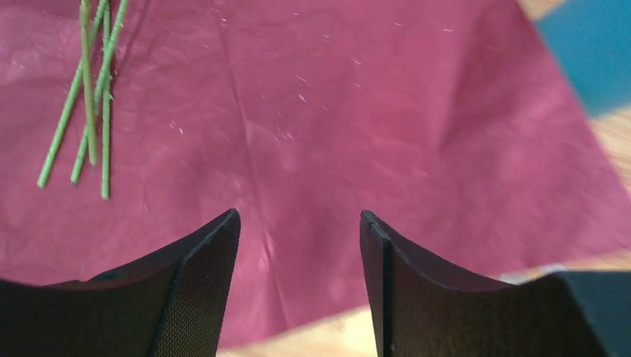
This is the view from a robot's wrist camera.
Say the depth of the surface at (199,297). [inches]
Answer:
Roughly 3.7 in.
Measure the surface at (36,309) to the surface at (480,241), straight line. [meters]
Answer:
Looks like 0.270 m.
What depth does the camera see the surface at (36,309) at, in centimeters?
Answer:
Looks like 4.3 cm.
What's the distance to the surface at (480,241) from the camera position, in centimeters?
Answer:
Roughly 25.0 cm from the viewpoint.
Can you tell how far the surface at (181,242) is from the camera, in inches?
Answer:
I'd say 4.0 in.
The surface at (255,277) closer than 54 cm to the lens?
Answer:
yes
